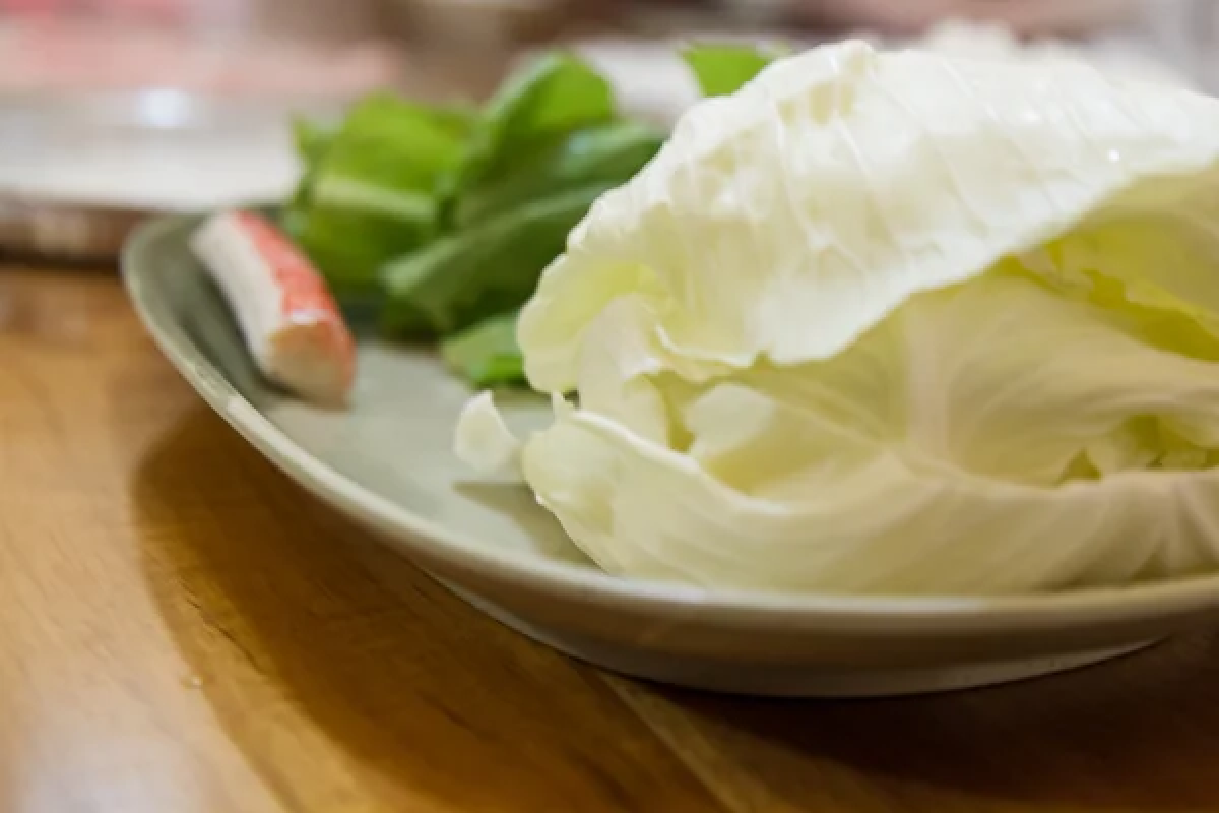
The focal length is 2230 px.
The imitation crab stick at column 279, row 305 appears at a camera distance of 0.536 m.
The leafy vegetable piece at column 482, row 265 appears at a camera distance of 0.578 m.
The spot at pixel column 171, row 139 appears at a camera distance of 0.744 m.
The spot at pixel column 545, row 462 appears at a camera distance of 0.446 m.
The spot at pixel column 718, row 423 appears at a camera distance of 0.423 m.
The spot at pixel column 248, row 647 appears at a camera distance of 0.436 m.
